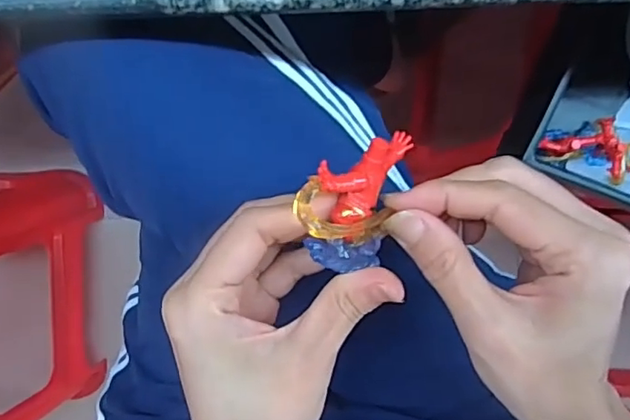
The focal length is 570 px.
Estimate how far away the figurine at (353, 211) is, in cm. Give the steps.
Edge pixels: (379, 137), (338, 274)
True size ≈ 5.5 cm
Apparent size = √((379 − 338)² + (274 − 137)²) = 143 px
Depth = focal length × true size ÷ apparent size = 570 × 5.5 ÷ 143 = 21.9 cm
